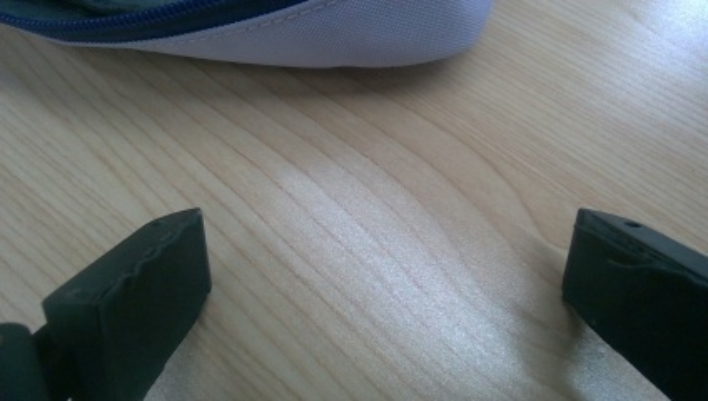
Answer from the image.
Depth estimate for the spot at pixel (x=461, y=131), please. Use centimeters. 11.7 centimetres
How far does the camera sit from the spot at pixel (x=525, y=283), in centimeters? 9.5 centimetres
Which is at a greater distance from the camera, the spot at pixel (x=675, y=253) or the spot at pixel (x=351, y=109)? The spot at pixel (x=351, y=109)
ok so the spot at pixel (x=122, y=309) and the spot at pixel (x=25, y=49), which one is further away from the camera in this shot The spot at pixel (x=25, y=49)
